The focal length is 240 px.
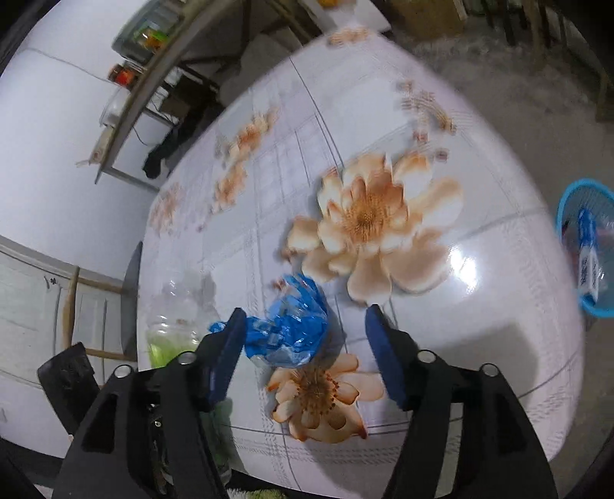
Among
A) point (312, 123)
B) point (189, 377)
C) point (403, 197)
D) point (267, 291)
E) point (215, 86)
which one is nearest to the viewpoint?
point (189, 377)

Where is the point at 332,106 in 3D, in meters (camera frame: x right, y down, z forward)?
(0.030, -0.158, 0.217)

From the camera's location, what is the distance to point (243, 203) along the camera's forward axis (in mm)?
259

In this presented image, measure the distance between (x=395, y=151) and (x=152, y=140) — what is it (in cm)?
159.5

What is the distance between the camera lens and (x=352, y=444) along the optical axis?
0.11 meters

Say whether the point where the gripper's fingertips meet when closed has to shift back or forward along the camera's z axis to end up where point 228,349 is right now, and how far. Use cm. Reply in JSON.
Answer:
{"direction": "back", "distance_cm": 4.3}

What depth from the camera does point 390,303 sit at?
0.13 meters

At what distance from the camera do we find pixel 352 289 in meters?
0.15

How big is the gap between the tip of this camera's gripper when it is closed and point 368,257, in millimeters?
57

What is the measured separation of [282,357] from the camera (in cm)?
12.6

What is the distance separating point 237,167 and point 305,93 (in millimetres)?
137

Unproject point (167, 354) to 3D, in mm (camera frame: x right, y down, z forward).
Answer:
(-187, 139, 265)

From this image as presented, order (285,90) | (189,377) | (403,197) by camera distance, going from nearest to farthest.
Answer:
(189,377)
(403,197)
(285,90)

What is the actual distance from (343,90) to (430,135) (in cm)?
13.1

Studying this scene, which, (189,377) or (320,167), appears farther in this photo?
(320,167)

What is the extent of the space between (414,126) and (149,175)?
1285 millimetres

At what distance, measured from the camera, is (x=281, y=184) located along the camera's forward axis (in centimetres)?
22.6

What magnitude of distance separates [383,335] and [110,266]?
5.451ft

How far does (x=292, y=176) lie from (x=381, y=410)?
0.21m

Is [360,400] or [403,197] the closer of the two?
[360,400]

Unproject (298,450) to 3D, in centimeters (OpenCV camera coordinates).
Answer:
(-0.4, 14.6, 13.1)

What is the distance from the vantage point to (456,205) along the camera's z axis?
119mm

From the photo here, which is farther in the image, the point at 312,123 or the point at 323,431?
the point at 312,123

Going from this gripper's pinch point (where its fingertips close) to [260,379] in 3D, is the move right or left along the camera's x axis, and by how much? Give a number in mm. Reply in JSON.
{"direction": "left", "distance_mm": 37}

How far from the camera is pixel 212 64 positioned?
1204mm

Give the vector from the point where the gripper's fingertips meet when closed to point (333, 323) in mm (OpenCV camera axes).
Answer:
(18, 9, 22)

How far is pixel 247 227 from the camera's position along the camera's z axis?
239mm
